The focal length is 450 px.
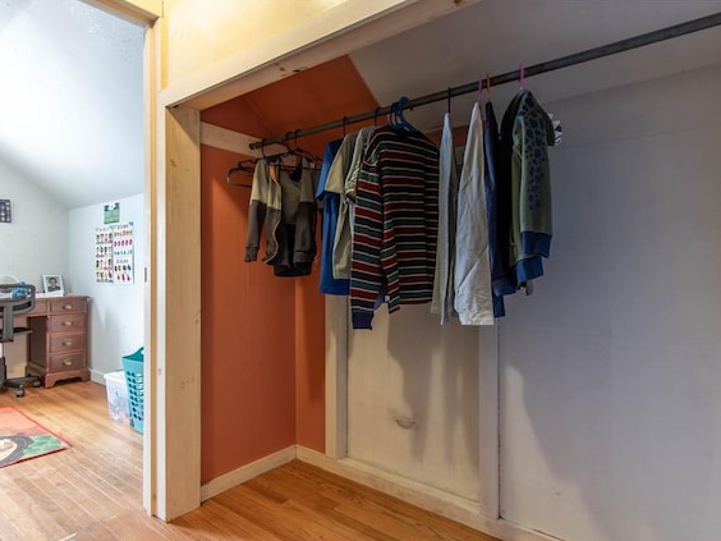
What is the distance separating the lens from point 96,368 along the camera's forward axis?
14.0ft

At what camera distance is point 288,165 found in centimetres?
238

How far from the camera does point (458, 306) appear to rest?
138 centimetres

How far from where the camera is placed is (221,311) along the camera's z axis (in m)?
2.19

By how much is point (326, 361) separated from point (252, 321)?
1.46 ft

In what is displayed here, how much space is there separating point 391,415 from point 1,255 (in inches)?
163

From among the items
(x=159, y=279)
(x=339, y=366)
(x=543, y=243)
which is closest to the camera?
(x=543, y=243)

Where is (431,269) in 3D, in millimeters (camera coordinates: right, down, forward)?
(248, -4, 1551)

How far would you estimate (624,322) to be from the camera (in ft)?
5.08

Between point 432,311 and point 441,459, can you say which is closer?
point 432,311

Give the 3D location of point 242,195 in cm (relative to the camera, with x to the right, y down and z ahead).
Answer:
(-60, -38, 227)

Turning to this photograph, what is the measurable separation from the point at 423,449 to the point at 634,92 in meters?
1.68

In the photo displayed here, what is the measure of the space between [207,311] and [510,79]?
162 centimetres

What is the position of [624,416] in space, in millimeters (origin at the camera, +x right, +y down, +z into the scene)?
(922, 509, 1548)

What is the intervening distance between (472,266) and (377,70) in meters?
0.99

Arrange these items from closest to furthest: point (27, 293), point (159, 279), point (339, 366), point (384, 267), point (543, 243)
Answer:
point (543, 243) < point (384, 267) < point (159, 279) < point (339, 366) < point (27, 293)

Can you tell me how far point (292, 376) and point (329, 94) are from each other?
1515 mm

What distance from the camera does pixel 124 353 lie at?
393cm

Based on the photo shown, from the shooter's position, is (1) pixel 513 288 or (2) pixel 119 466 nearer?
(1) pixel 513 288

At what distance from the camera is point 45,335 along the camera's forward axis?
4147mm

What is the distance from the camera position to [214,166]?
215 centimetres

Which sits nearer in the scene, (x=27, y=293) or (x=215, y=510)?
(x=215, y=510)

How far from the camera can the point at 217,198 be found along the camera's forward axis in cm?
217
